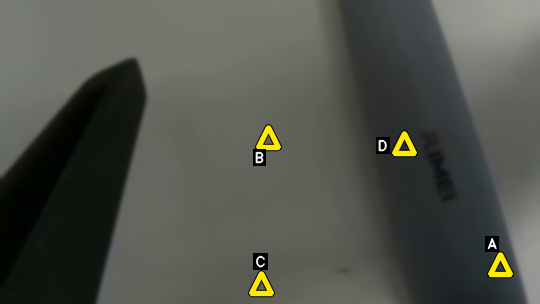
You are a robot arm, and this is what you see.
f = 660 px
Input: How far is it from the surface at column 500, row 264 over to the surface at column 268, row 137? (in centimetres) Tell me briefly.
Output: I get 5.6 cm.
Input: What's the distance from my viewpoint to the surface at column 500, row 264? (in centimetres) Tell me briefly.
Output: I'd say 12.6 cm.
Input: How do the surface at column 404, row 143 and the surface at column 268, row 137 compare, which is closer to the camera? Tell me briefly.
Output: The surface at column 404, row 143 is nearer the lens.
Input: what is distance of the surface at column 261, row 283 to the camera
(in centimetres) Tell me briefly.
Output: Around 15.0 cm.
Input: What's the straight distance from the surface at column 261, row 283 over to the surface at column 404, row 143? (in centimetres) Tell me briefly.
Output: Best guess: 4.8 cm.
